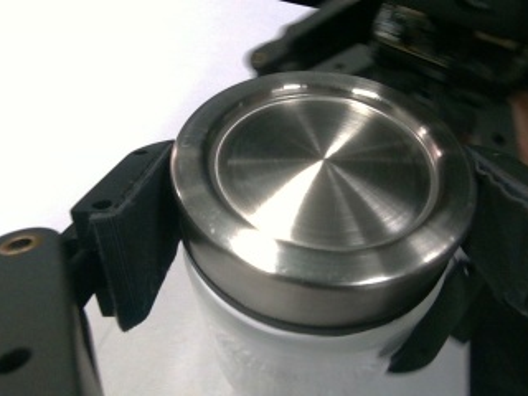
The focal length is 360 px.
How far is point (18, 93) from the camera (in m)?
0.309
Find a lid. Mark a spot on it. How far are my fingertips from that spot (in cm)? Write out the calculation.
Where the fingertips would meet: at (309, 182), depth ≈ 10.8 cm
Lid: at (324, 179), depth ≈ 8.4 cm
Ahead = object depth - fingertip depth = 8.4 - 10.8 = -2.4 cm
Right of the fingertips ≈ 0.2 cm
Down from the fingertips ≈ 0.0 cm
Distance = sqrt(ahead^2 + right^2 + down^2) = sqrt((-2.4)^2 + 0.2^2 + 0.0^2) = 2.4 cm
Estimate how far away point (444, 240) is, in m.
0.074
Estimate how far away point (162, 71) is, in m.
0.340
